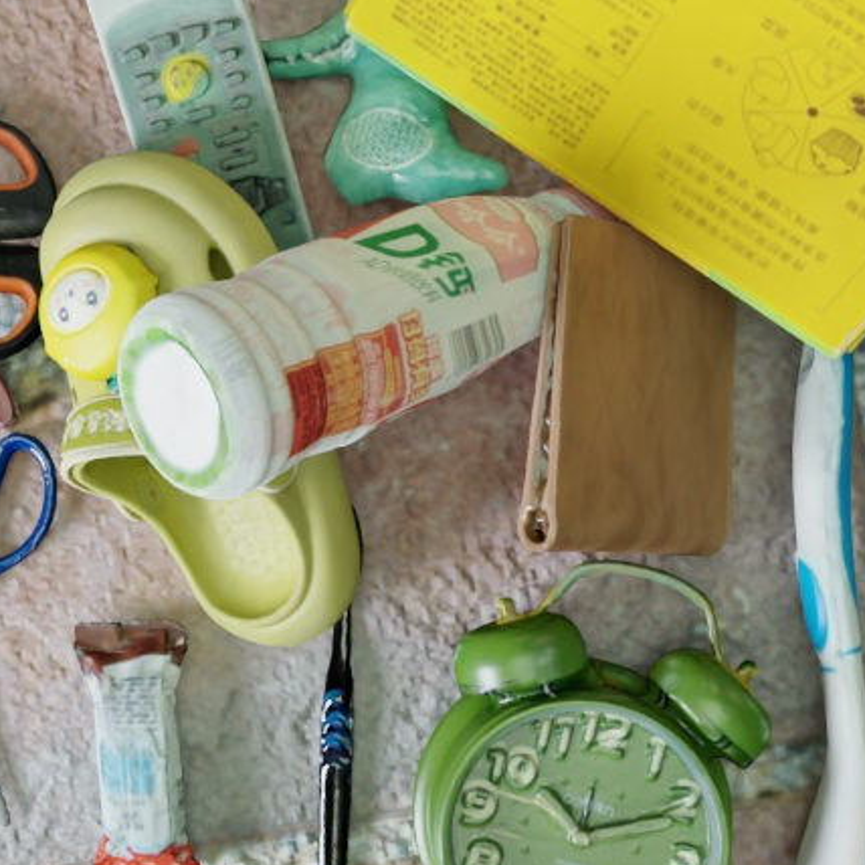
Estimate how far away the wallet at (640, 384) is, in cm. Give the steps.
Edge pixels: (623, 222), (582, 553)
True span ≈ 11.7 cm
Apparent span = √((623 − 582)² + (553 − 222)²) = 334 px
Focal length ≈ 1850 px
Distance from the camera = focal length × true span ÷ apparent span = 1850 × 11.7 ÷ 334 = 64.8 cm
